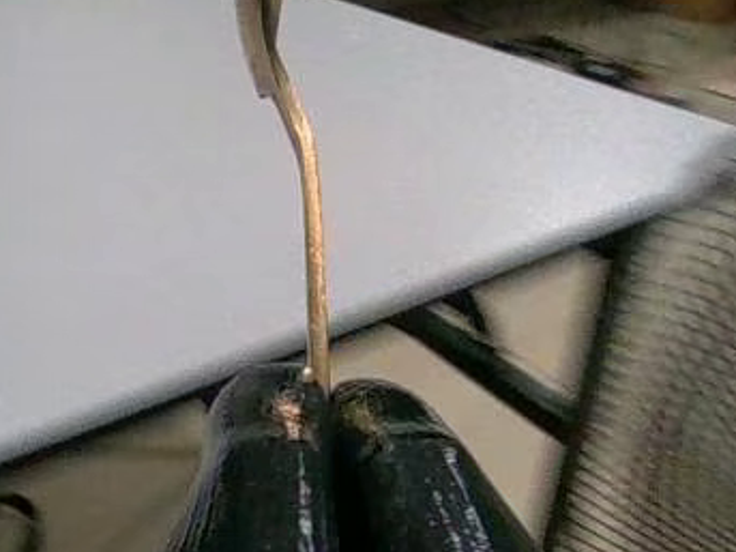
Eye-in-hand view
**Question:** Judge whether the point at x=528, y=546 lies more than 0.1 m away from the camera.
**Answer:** No

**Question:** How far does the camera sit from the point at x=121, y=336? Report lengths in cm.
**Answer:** 31.1 cm from the camera.

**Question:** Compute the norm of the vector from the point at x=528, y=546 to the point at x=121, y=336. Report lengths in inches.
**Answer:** That's roughly 10.4 in.

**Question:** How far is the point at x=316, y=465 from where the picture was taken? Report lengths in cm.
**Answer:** I'd say 7.2 cm.

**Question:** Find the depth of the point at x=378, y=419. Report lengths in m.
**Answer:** Roughly 0.081 m from the viewpoint.

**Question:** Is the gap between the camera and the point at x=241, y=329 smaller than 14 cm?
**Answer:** No

